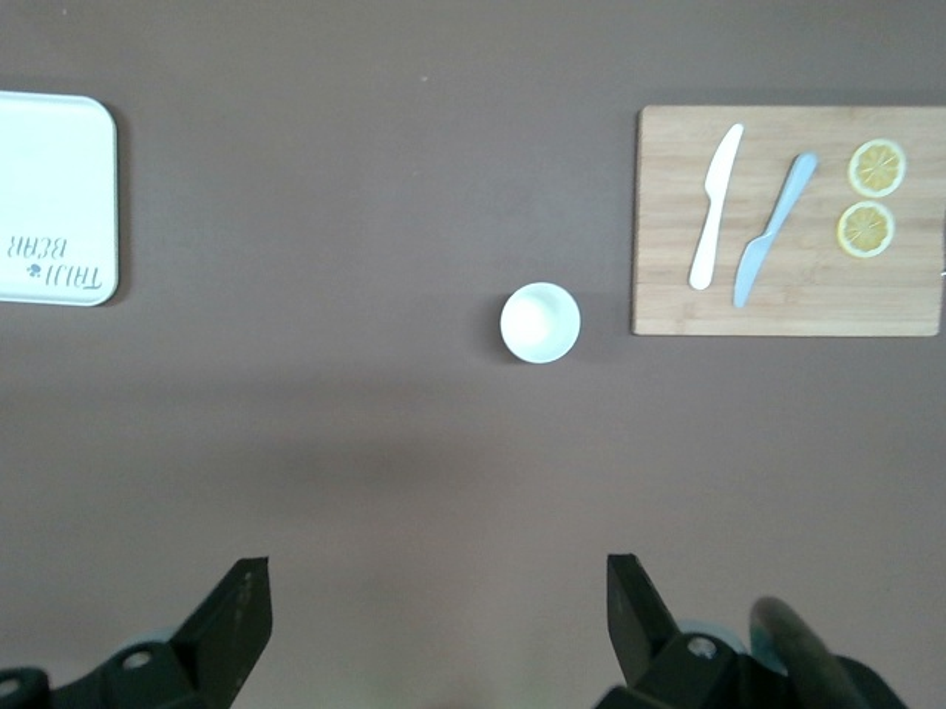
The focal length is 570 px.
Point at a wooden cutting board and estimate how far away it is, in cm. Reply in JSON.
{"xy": [813, 288], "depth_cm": 61.1}
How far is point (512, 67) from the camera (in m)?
0.599
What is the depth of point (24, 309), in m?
0.633
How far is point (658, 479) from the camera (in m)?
0.649
